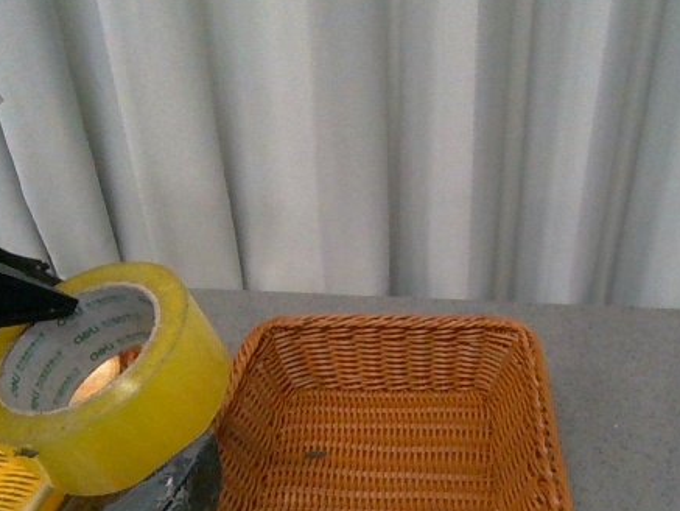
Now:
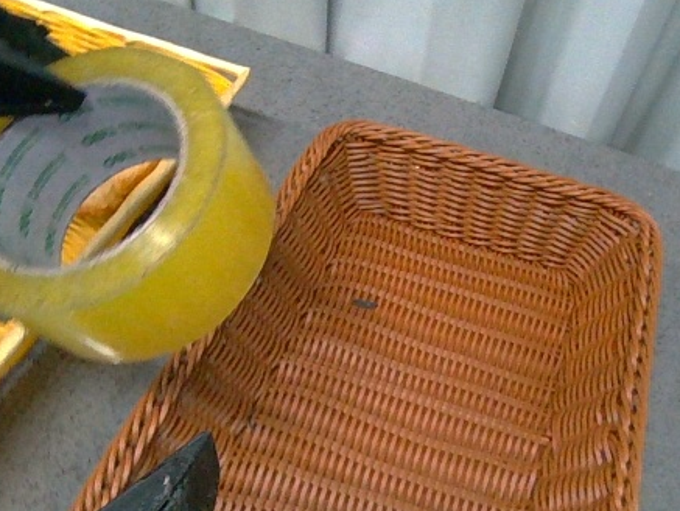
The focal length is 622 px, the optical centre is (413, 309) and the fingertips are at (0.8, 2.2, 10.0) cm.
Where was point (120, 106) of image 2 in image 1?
[103, 306]
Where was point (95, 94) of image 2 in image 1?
[85, 299]
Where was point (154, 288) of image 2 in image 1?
[145, 400]
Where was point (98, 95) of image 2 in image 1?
[87, 300]
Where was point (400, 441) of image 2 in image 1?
out of view
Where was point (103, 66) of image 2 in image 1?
[89, 279]
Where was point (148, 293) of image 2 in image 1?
[141, 405]
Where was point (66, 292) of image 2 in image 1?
[81, 417]
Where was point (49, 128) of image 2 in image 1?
[50, 332]
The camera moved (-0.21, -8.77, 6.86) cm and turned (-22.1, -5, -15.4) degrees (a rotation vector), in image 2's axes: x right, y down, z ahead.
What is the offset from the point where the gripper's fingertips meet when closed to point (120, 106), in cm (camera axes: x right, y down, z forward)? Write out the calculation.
Match in image 1: (103, 306)
Lens distortion: small
With the camera's turn undone = (103, 306) rotated by (22.1, 5, 15.4) degrees = (186, -23)
Parallax in y = -23 - 106 = -129 px
Pixels from centre = -23 - 309 = -332 px
Depth = (focal length · move down - pixels from centre · move ahead) / parallax = (622 · (-8.77) - (-332) · 6.86) / (-129) = (-5454.94 - (-2277.52)) / (-129) = -3177.42 / (-129) = 24.6 cm
Right of the camera = (x - centre x) · depth / focal length = (120 - 413) · 24.6 / 622 = -11.6 cm
Down from the camera = (y - centre y) · depth / focal length = (106 - 309) · 24.6 / 622 = -8.0 cm
From the fingertips = (right, down, depth) - fingertips = (-11.6, -8.0, 24.6) - (0.8, 2.2, 10.0) = (-12.4, -10.2, 14.6) cm
Would closing now pinch that exact spot? no
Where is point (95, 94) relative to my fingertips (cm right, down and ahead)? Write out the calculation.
Match in image 1: (85, 299)
Lens distortion: small
With the camera's turn undone = (85, 299) rotated by (22.1, 5, 15.4) degrees = (168, -36)
Parallax in y = -36 - 94 = -130 px
Pixels from centre = -36 - 309 = -345 px
Depth = (focal length · move down - pixels from centre · move ahead) / parallax = (622 · (-8.77) - (-345) · 6.86) / (-130) = (-5454.94 - (-2366.7)) / (-130) = -3088.24 / (-130) = 23.8 cm
Right of the camera = (x - centre x) · depth / focal length = (95 - 413) · 23.8 / 622 = -12.2 cm
Down from the camera = (y - centre y) · depth / focal length = (94 - 309) · 23.8 / 622 = -8.2 cm
From the fingertips = (right, down, depth) - fingertips = (-12.2, -8.2, 23.8) - (0.8, 2.2, 10.0) = (-13.0, -10.4, 13.8) cm
Would closing now pinch that exact spot? no
